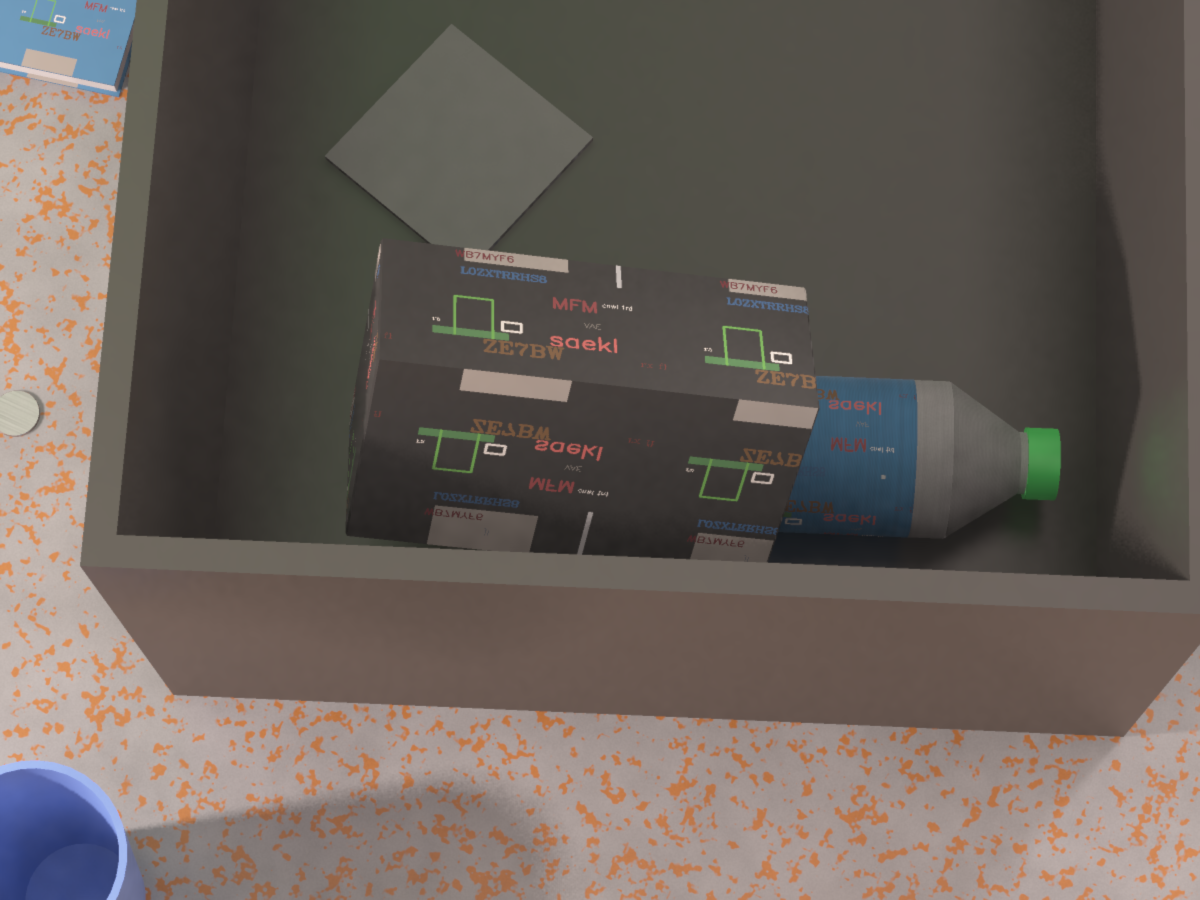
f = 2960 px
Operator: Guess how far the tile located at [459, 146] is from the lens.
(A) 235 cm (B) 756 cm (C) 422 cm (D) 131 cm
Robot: D
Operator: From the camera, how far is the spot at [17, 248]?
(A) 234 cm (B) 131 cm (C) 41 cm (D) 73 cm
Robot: B
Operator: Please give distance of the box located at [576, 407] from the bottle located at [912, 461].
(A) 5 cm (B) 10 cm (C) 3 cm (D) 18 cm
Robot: D
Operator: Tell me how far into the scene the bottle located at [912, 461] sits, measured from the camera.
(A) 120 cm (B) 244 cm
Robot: A
